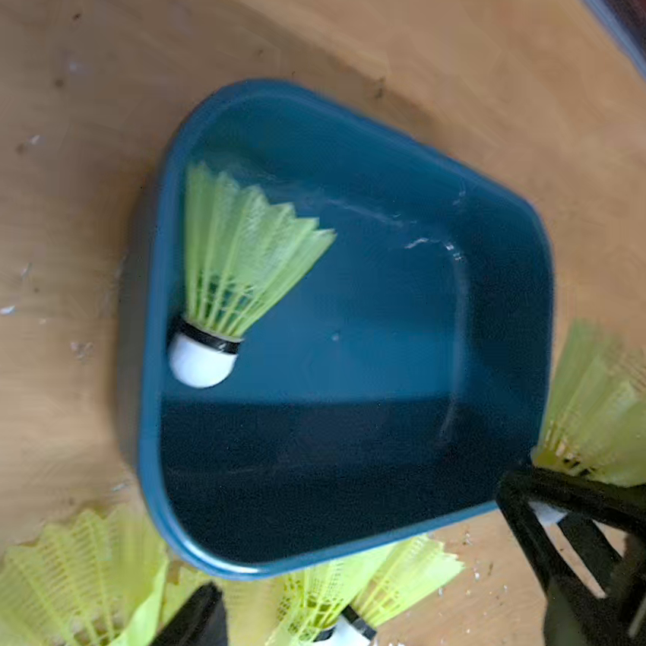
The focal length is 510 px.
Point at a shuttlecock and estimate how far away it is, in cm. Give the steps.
Location: (252, 246)
Endpoints: (174, 374), (265, 196)
Size in pixels = √((265 − 174)² + (374 − 196)²) = 200 px
Physical size ≈ 7.6 cm
Depth = focal length × physical size ÷ size in pixels = 510 × 7.6 ÷ 200 = 19.4 cm
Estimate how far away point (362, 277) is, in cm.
29.2
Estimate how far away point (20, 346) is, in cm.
18.3
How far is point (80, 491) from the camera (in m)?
0.20
